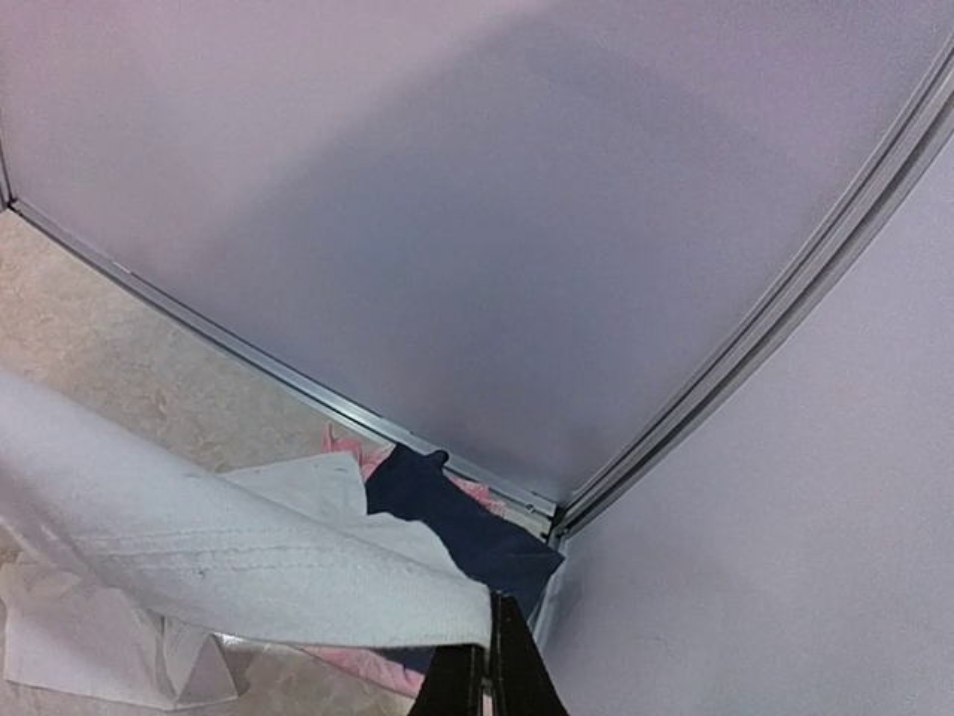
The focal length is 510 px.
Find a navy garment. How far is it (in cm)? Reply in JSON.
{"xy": [409, 488], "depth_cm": 54.0}
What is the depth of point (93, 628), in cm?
36.1
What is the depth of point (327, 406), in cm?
65.6
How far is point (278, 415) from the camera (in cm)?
61.6
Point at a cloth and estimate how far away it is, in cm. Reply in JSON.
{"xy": [108, 507], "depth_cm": 9.5}
